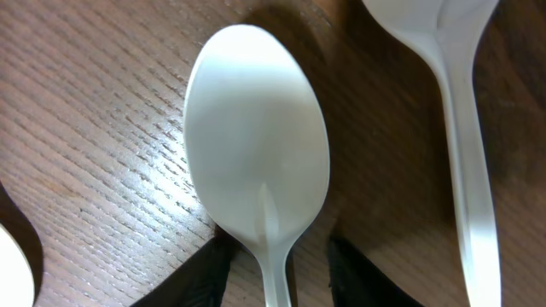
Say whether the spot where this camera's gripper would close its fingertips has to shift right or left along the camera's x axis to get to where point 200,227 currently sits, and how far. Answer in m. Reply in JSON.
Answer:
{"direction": "left", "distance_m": 0.024}

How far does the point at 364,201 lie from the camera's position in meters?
0.09

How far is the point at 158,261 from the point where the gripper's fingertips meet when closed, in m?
0.04

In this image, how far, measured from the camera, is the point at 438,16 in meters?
0.07

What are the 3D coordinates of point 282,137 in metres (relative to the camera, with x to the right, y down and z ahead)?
(0.002, -0.004, 0.072)

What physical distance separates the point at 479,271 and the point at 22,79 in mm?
155

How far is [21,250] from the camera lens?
9.3 centimetres

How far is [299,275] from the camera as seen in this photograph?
0.10m

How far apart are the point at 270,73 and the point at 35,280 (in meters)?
0.11

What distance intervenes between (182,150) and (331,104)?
0.05 m

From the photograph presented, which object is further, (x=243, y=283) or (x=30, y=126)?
(x=243, y=283)

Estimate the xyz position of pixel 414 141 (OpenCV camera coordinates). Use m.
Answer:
(0.041, -0.004, 0.082)

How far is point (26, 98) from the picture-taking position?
7.8cm

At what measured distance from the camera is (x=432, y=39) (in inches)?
2.73

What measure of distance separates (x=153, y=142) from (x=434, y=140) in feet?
0.27

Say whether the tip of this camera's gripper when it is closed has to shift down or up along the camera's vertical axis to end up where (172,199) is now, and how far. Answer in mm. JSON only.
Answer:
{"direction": "up", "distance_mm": 19}

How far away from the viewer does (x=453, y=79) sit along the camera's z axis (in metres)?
0.07

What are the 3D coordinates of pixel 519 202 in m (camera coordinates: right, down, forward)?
(0.080, 0.016, 0.089)

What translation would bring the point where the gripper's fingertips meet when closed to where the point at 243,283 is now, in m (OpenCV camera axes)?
(-0.011, 0.014, 0.006)

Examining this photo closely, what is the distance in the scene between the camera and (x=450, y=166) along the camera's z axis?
0.275 ft

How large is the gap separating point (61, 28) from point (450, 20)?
9.9 centimetres

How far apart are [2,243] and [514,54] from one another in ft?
0.54

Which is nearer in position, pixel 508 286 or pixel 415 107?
pixel 415 107

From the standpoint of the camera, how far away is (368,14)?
0.230ft
